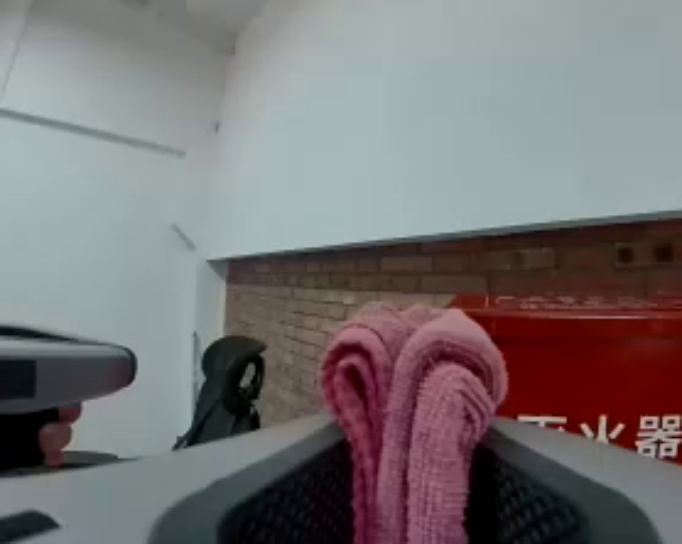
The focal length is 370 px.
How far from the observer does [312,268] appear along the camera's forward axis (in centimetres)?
157.2

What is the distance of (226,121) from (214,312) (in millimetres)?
1269

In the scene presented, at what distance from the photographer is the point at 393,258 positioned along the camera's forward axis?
1163 mm

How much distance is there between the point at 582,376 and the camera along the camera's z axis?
292 mm

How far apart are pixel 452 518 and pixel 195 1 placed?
2.98 m

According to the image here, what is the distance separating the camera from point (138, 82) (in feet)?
7.25

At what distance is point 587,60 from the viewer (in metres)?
0.53

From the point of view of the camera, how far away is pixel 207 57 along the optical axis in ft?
7.98

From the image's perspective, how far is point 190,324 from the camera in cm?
249.1

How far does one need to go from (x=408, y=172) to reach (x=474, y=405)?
0.90m

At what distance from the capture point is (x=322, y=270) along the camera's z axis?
1.50 metres

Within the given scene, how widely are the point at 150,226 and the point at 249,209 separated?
0.92 m

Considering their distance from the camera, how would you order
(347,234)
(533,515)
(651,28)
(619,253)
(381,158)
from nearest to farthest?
(533,515)
(651,28)
(619,253)
(381,158)
(347,234)

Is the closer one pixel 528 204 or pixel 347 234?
pixel 528 204

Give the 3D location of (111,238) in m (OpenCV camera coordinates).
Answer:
(-1.436, -0.174, 2.219)

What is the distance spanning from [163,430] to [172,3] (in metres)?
2.89

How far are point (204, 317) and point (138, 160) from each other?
3.589 ft

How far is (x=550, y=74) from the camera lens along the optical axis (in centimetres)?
59.2

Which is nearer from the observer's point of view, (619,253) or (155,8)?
(619,253)

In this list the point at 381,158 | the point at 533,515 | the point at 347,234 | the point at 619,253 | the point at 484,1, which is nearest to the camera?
the point at 533,515

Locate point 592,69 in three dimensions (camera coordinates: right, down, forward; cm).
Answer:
(45.6, -37.2, 52.0)

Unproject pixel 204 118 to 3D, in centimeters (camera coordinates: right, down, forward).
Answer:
(-98.6, -104.2, 246.8)

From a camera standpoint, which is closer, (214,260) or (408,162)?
(408,162)
